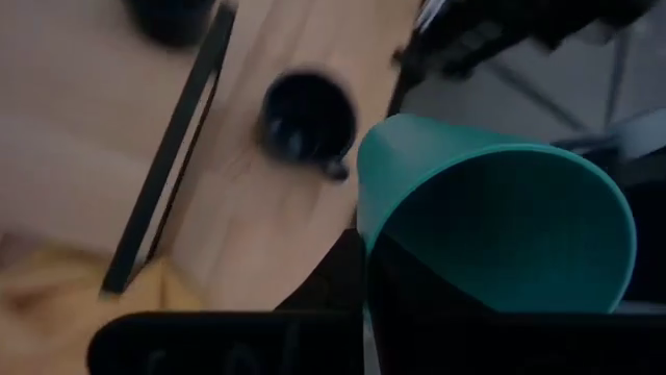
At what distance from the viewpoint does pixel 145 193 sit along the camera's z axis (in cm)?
20.2

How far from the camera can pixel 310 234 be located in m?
0.444

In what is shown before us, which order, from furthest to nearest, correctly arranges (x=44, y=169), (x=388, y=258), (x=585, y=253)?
(x=44, y=169) → (x=585, y=253) → (x=388, y=258)

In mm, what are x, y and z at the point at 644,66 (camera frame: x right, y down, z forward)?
(2150, -863, 2317)

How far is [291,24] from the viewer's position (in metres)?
0.451

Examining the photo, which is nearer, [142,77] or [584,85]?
[142,77]

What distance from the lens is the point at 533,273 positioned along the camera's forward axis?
5.11 inches

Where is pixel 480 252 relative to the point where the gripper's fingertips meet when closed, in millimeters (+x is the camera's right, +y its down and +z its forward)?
(57, 10, 46)

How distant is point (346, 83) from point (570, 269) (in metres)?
0.409

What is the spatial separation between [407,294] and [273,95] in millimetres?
325

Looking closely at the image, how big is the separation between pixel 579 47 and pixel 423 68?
2.129 meters

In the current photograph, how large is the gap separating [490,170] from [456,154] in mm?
80

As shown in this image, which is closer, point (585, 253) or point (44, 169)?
point (585, 253)

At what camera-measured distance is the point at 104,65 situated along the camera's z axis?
0.323m

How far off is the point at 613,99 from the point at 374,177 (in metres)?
2.729

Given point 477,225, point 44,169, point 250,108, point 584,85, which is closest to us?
point 477,225

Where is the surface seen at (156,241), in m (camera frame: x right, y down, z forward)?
(-0.190, 0.054, 0.357)

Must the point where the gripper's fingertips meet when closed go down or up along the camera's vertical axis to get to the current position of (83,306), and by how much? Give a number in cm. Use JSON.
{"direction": "down", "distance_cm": 8.8}

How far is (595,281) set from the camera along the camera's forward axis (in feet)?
0.359

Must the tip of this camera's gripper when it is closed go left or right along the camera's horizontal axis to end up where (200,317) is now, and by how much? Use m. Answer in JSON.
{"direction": "left", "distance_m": 0.024}

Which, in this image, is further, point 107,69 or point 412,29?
point 412,29

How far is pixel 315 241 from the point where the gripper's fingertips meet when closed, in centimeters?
34.3

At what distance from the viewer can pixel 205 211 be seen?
1.295 feet

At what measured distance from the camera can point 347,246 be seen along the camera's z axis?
0.296ft

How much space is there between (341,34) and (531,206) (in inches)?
16.54

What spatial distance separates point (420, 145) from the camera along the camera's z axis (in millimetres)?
120

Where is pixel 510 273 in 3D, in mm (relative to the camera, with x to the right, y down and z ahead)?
(72, 34, 138)
